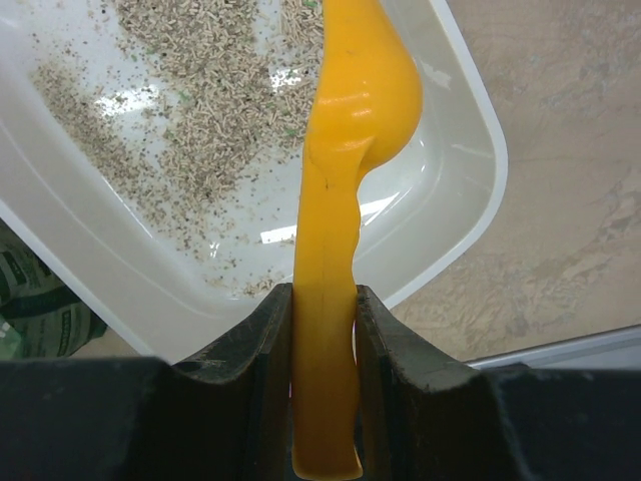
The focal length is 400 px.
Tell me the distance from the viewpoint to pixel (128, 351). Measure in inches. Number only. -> 13.7
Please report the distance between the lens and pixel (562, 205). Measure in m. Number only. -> 0.339
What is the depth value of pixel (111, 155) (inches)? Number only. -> 11.7
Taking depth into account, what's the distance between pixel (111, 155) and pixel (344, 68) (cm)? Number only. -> 23.0
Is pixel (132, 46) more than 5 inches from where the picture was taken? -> Yes.
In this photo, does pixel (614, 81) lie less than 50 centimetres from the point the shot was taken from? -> Yes.
